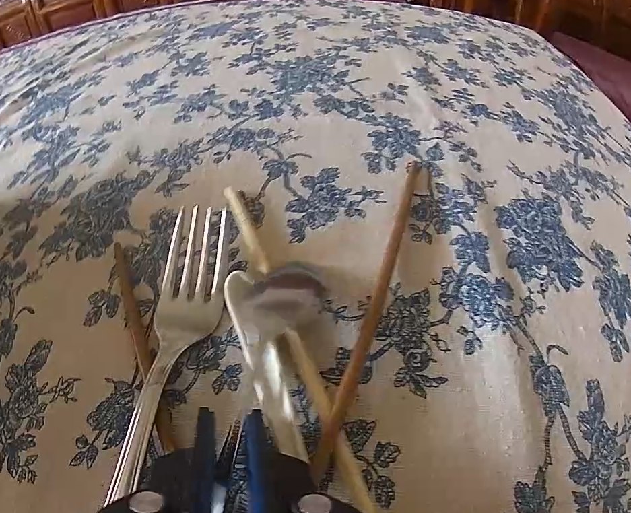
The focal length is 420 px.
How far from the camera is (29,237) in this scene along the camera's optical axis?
7.40 inches

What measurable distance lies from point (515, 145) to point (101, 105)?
309mm

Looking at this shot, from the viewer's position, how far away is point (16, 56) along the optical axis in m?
0.475

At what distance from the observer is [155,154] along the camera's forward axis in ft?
0.764

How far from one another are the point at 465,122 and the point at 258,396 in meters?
0.227

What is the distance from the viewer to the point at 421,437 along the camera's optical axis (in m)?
0.126

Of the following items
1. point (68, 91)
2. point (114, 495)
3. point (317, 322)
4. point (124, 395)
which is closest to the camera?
point (114, 495)

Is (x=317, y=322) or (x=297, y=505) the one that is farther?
(x=317, y=322)

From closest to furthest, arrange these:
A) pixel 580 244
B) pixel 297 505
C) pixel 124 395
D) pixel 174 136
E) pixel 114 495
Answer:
1. pixel 297 505
2. pixel 114 495
3. pixel 124 395
4. pixel 580 244
5. pixel 174 136

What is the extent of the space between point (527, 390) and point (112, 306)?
170 millimetres

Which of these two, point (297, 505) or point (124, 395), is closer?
point (297, 505)

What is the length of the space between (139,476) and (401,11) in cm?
55.9

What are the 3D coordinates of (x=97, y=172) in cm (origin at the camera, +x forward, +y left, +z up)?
(22.2, 12.7, 5.5)

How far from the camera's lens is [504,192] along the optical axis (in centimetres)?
21.4

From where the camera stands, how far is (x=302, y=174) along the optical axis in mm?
216

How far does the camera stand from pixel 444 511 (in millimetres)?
109

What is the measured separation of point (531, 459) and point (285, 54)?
0.345 m

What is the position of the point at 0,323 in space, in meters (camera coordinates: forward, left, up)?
(0.150, 0.145, -0.027)

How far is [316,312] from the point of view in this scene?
0.158 metres

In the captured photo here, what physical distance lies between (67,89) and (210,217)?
273mm

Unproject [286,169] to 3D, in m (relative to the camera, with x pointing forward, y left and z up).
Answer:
(0.218, 0.014, 0.047)

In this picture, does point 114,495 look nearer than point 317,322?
Yes

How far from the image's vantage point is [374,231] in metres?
0.188
